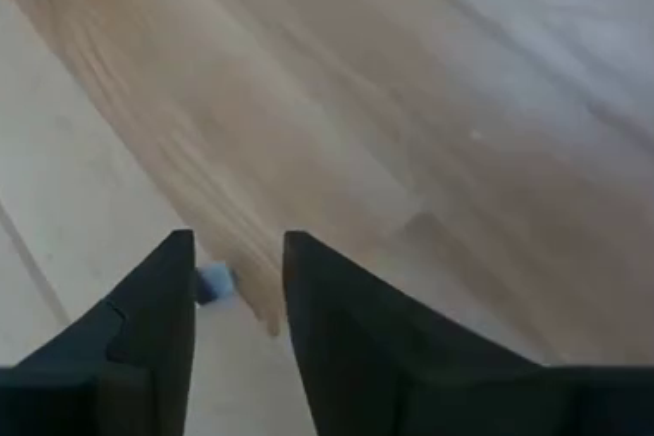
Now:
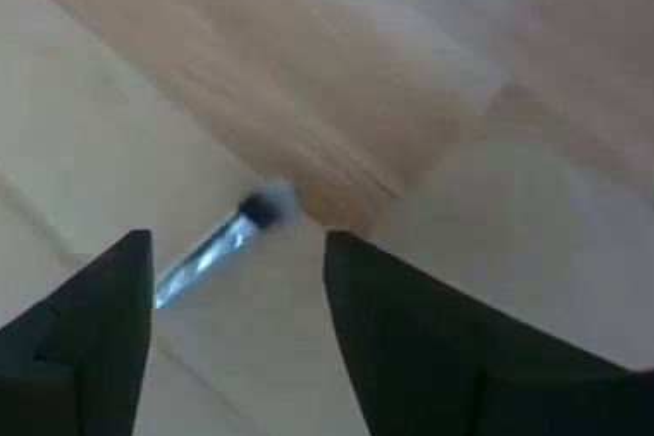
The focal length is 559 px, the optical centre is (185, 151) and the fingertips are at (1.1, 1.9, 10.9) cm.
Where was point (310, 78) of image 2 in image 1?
[263, 181]
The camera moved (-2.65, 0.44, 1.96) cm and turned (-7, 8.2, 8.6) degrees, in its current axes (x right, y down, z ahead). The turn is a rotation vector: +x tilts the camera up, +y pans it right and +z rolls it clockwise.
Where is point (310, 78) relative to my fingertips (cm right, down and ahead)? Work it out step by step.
Match in image 1: (263, 181)
Lens distortion: small
Without the rotation = (263, 181) rotated by (7, -8.2, -8.6) degrees = (181, 107)
Shift in x = 181 − 310 = -129 px
Pixels from centre = 181 − 185 = -4 px
Depth = (focal length × move right − pixels from centre × move ahead) / shift = (559 × (-2.65) − (-4) × 1.96) / (-129) = (-1481.35 − (-7.84)) / (-129) = -1473.51 / (-129) = 11.4 cm
Right of the camera = (x − centre x) × depth / focal length = (310 − 185) × 11.4 / 559 = 2.5 cm
Down from the camera = (y − centre y) × depth / focal length = (78 − 151) × 11.4 / 559 = -1.5 cm
From the fingertips = (right, down, depth) − fingertips = (2.5, -1.5, 11.4) − (1.1, 1.9, 10.9) = (1.4, -3.4, 0.5) cm
If I closed now, would that point be between the fingertips? no
